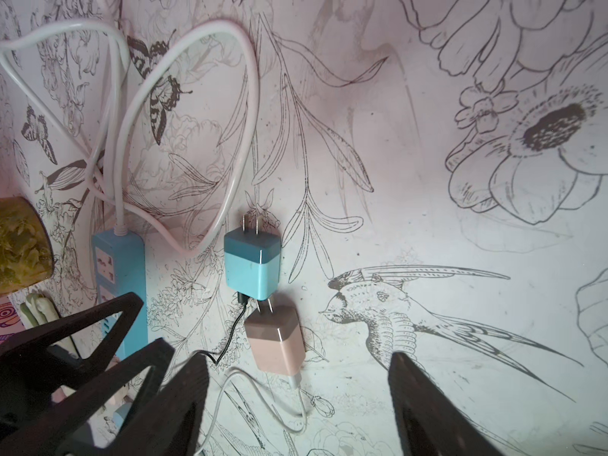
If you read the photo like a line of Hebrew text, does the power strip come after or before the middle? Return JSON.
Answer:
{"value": "after"}
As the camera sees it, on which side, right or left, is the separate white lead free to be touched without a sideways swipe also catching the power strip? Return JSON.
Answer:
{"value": "right"}
